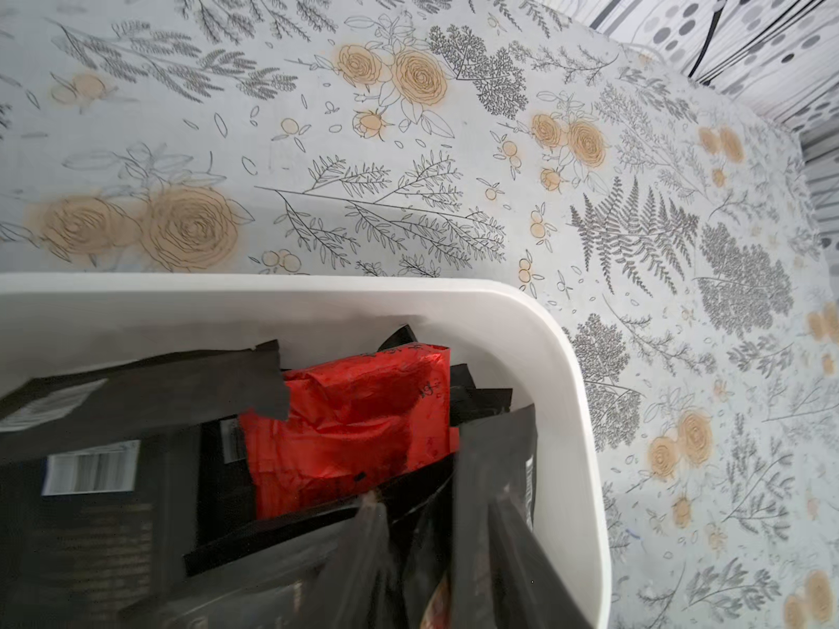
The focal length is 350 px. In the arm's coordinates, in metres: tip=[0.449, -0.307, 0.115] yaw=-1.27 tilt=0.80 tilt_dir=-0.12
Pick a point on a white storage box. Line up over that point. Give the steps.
White storage box: at (11, 328)
Spot straight below the gripper: (389, 488)
Gap right in the picture ≈ -0.117 m
Gap up in the picture ≈ 0.049 m
Picture right, in the arm's axes = (cos(yaw), sin(yaw)) = (cos(-1.27), sin(-1.27)) = (0.296, -0.955)
Picture up, in the arm's axes = (-sin(yaw), cos(yaw)) = (0.955, 0.296)
Move = gap right × picture right + gap up × picture up = -0.117 × (0.296, -0.955) + 0.049 × (0.955, 0.296) = (0.012, 0.126) m
New position = tip + move = (0.449, -0.307) + (0.012, 0.126) = (0.461, -0.181) m
Length of the move = √(0.012² + 0.126²) = 0.127 m
Lined up before moving (within 0.02 m)? 0.127 ≥ 0.02, so no
